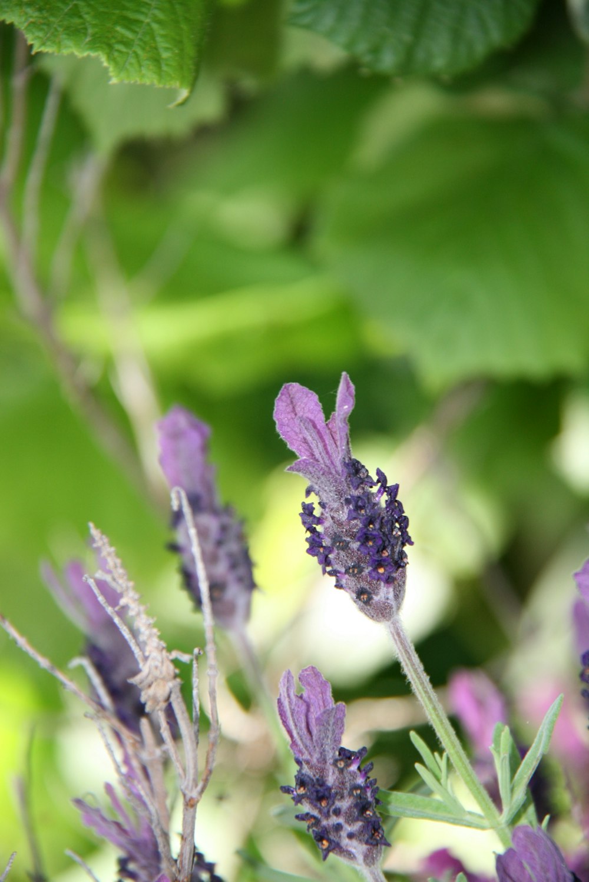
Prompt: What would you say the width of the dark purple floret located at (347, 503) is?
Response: 1.8 cm

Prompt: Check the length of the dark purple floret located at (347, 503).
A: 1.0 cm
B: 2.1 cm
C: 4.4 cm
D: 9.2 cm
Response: C

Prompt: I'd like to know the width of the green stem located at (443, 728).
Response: 0.3 cm

